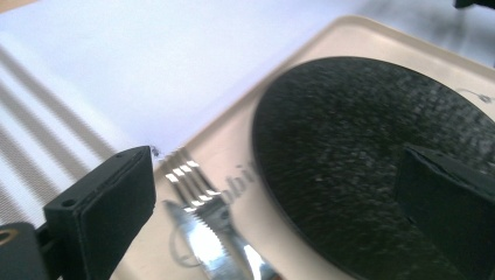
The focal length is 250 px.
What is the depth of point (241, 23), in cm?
33.0
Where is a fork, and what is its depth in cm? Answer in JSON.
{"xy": [201, 201], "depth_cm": 17.8}
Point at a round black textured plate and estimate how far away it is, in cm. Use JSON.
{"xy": [348, 107], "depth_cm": 22.5}
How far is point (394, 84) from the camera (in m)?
0.238
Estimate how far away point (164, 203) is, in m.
0.175
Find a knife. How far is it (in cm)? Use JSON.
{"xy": [221, 267], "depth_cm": 15.4}
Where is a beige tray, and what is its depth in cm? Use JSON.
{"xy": [355, 37], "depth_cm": 32.3}
